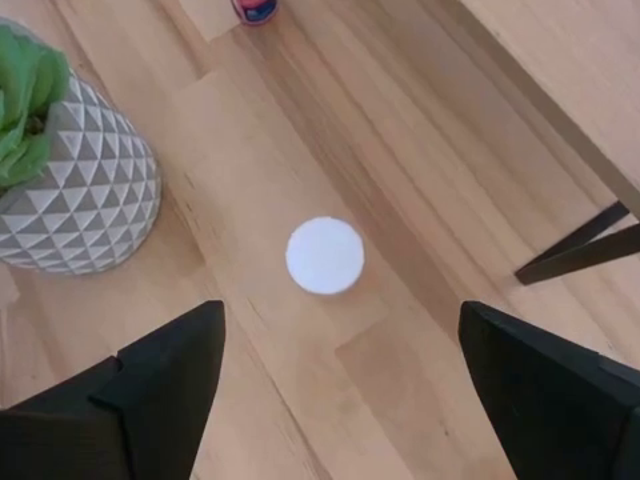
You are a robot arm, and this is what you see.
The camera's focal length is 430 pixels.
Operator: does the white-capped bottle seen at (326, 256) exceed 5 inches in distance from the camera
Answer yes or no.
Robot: yes
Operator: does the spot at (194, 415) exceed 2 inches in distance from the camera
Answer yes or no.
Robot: yes
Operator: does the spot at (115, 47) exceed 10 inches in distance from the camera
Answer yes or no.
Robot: yes
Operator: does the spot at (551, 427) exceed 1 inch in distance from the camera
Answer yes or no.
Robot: yes
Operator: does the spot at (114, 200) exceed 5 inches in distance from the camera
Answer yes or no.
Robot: yes
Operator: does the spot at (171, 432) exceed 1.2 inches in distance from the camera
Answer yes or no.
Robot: yes
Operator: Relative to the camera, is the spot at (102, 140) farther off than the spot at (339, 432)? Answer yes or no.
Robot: no
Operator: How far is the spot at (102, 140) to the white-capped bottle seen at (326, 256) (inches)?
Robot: 5.8 inches
